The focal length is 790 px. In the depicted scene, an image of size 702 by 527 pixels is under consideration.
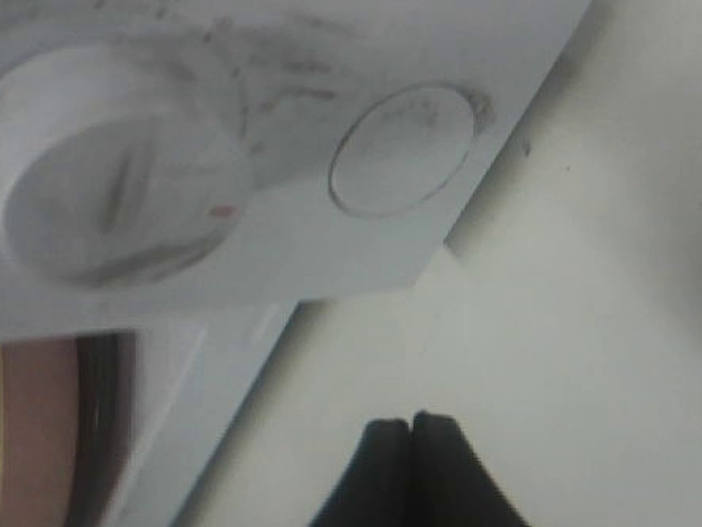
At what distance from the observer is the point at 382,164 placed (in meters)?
0.164

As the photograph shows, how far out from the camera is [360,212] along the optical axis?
0.173 m

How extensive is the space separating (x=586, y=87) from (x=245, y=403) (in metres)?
0.183

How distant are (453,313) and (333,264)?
51 mm

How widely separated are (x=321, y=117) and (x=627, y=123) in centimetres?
7.3

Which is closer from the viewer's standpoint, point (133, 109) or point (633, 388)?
point (133, 109)

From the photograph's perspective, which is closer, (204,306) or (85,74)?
(85,74)

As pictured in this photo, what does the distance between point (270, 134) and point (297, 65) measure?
0.015 meters

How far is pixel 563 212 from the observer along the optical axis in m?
0.189

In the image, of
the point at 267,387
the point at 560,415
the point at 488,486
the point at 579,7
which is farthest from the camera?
the point at 267,387

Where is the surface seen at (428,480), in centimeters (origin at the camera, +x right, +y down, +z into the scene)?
(0.9, 2.6, 9.5)

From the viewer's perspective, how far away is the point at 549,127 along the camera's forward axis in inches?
7.51

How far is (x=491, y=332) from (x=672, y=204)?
0.061 meters

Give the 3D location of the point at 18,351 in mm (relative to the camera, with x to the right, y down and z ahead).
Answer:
(-113, 30, 279)

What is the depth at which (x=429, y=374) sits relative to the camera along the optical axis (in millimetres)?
229

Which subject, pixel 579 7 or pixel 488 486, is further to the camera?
pixel 579 7

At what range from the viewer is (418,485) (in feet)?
0.314

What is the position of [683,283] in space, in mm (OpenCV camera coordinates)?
(72, 4, 166)

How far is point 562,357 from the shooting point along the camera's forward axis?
0.191m

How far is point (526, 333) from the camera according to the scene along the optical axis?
200 millimetres

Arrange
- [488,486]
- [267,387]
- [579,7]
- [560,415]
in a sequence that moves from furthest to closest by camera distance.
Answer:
1. [267,387]
2. [560,415]
3. [579,7]
4. [488,486]

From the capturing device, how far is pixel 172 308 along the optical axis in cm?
16.8

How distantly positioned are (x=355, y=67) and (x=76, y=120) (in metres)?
0.053
